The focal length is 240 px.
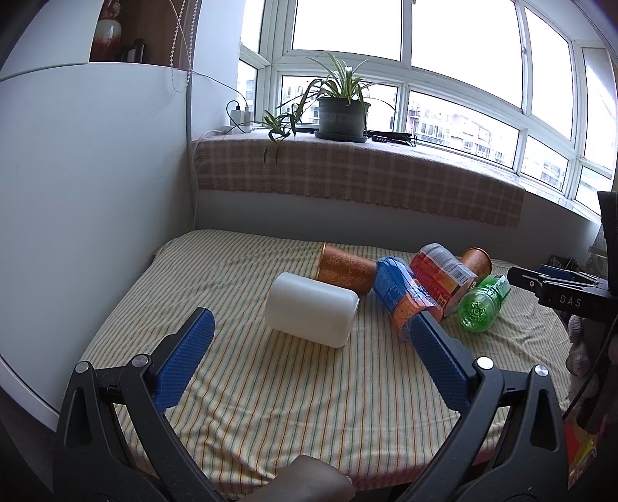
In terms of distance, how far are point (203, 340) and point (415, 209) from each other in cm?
55.7

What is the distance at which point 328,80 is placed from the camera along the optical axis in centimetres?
47.5

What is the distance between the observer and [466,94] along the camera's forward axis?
0.921m

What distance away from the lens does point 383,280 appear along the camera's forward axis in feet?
1.056

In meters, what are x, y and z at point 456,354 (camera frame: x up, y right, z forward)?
(-0.040, 0.054, 0.069)

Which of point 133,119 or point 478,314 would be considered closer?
point 478,314

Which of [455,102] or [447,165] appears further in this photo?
[455,102]

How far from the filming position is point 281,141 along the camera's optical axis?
50.0 cm

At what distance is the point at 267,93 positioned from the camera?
1039 mm

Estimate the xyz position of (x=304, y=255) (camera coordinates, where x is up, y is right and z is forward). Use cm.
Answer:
(-1.8, -1.0, 44.7)

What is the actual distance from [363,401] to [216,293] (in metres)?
0.253

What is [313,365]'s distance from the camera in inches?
9.74

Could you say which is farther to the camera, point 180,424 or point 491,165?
point 491,165

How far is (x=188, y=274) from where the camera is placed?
36.9cm

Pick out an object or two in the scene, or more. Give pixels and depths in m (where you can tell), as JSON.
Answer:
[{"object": "potted plant", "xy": [340, 112], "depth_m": 0.541}, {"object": "striped tablecloth", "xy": [293, 390], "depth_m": 0.218}, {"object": "red cup", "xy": [477, 262], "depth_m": 0.349}, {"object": "white wall", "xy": [89, 192]}, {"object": "blue-orange cup", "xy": [401, 295], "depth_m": 0.284}, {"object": "white cup", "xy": [311, 309], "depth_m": 0.249}]

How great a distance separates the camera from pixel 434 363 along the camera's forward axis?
78mm

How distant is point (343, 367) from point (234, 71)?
87.0 centimetres

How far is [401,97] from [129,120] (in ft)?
4.015
